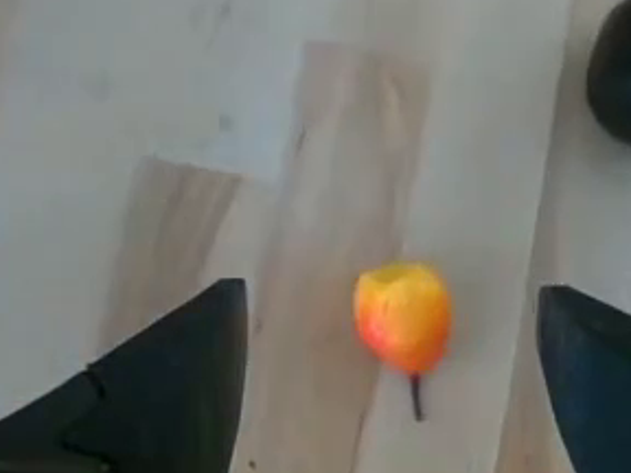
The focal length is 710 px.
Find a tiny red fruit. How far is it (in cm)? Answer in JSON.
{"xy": [404, 316], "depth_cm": 20.4}
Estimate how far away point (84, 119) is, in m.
0.21
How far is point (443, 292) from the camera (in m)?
0.21
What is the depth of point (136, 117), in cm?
21.8
